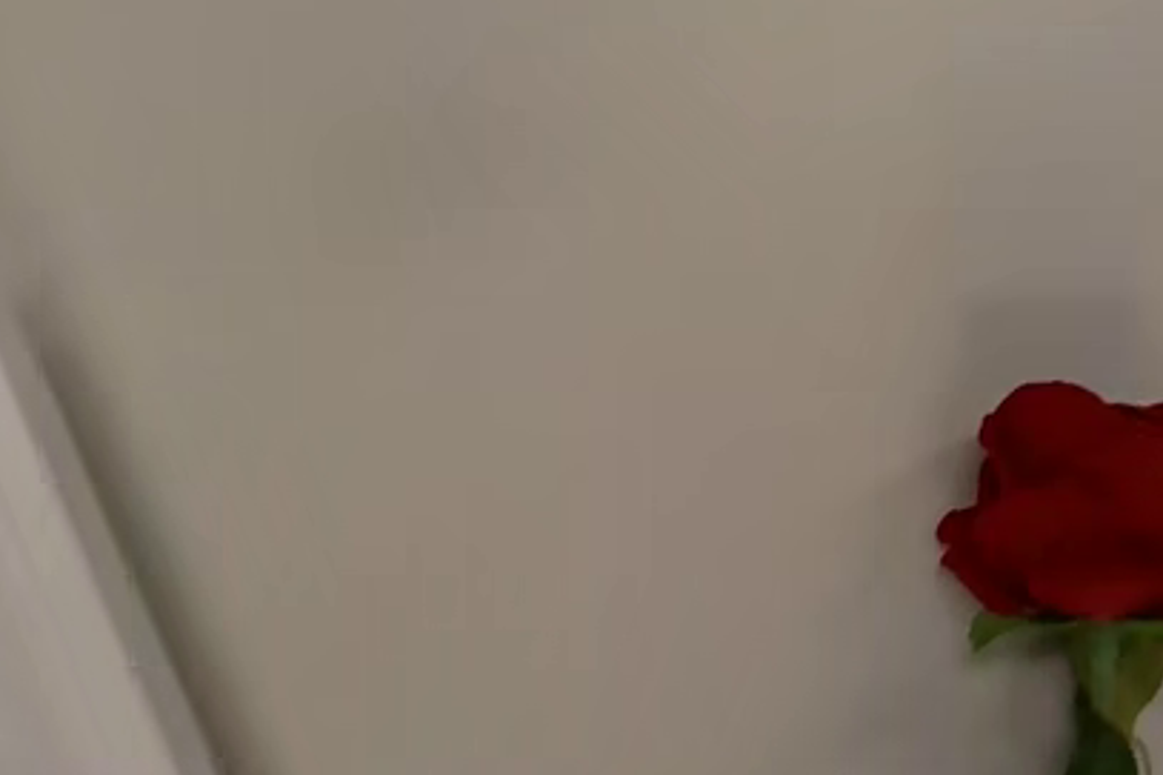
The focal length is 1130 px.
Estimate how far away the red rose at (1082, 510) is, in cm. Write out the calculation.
True size ≈ 6.2 cm
Endpoints: (1082, 387), (1082, 616)
Size in the image = 616 − 387 = 229 px
Distance = focal length × true size / size in the image = 1130 × 6.2 / 229 = 30.6 cm
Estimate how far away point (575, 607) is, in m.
0.320
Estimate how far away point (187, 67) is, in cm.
32.0
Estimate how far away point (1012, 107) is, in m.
0.357
